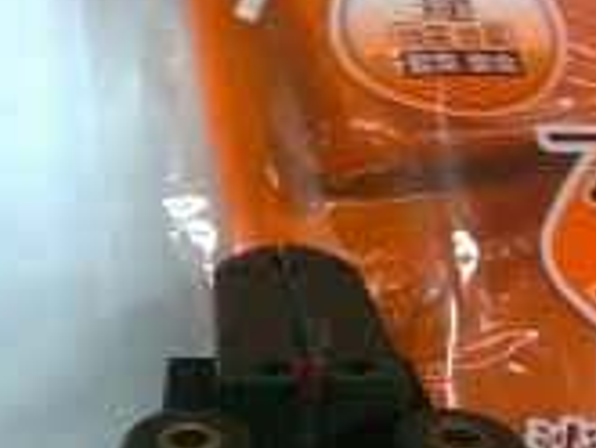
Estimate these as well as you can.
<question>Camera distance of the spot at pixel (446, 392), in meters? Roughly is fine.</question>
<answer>0.10</answer>
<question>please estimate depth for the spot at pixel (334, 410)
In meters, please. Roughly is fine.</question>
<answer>0.08</answer>
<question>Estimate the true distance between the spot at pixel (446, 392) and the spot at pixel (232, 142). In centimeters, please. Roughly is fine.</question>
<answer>5</answer>
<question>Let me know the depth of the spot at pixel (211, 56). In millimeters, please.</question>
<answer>123</answer>
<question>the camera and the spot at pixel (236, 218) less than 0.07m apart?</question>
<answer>Nope</answer>
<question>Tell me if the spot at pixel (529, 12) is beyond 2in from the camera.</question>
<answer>Yep</answer>
